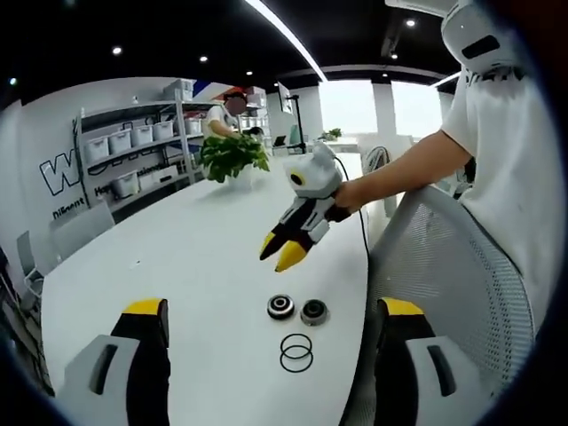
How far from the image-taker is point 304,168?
267 mm

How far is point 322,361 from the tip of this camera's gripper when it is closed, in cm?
16.3

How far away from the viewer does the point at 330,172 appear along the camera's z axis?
0.27 metres

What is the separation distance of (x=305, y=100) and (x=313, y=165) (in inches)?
234.02

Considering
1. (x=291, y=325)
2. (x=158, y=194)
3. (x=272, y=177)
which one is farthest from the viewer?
(x=158, y=194)

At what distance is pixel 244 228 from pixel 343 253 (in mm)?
304

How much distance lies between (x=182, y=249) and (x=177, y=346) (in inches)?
12.52

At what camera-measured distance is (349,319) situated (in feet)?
0.80

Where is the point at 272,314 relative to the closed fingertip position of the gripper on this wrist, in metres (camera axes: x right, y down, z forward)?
(-0.016, 0.095, 0.150)

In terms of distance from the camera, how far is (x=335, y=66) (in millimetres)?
3619

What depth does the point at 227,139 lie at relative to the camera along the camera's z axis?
85.1 cm

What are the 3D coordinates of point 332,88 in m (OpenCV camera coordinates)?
(1.561, -3.826, 4.522)

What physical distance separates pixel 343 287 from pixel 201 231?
1.548 ft

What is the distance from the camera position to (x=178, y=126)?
2091mm

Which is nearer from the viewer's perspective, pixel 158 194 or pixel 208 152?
pixel 208 152

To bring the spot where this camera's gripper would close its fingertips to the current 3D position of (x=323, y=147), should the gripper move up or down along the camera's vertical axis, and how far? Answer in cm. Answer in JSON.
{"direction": "up", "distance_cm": 16.0}

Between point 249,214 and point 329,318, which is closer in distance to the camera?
point 329,318

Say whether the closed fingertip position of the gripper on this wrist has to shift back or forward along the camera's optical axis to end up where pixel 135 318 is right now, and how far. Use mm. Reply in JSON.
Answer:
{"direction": "back", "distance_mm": 50}

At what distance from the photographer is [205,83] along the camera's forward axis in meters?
2.94

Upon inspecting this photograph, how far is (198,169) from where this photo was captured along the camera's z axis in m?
2.52

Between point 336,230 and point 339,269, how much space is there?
0.501 ft

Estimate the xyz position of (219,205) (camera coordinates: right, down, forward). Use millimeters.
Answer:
(-263, -47, 788)

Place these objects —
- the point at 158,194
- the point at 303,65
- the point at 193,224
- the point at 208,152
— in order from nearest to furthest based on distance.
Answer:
1. the point at 193,224
2. the point at 208,152
3. the point at 158,194
4. the point at 303,65

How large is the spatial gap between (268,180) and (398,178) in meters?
0.83

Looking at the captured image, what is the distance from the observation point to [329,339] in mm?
221

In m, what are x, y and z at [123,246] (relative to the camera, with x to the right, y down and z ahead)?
(-0.607, 0.117, 0.537)

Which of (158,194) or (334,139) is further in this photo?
(334,139)
